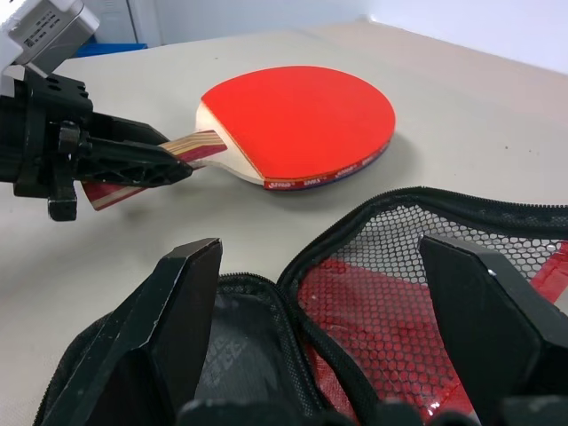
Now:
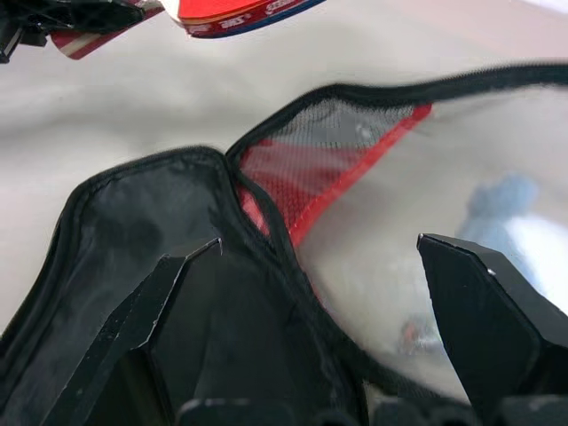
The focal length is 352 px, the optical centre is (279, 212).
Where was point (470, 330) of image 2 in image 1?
on the gripper
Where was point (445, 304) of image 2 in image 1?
on the gripper
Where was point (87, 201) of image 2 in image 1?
hidden
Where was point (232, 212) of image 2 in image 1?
[302, 388]
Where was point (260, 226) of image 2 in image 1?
[347, 416]
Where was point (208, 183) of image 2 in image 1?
[261, 333]
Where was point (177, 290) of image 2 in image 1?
on the gripper
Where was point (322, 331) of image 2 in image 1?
out of view
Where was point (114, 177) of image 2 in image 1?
hidden
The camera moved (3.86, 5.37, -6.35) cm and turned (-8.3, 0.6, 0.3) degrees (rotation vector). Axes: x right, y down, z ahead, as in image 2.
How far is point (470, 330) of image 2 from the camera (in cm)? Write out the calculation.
Match in image 1: it moves with the camera, so can't triangulate
Estimated depth ~ 7.4 cm
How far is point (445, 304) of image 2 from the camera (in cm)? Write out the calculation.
Match in image 1: it moves with the camera, so can't triangulate
Estimated depth ~ 8.5 cm
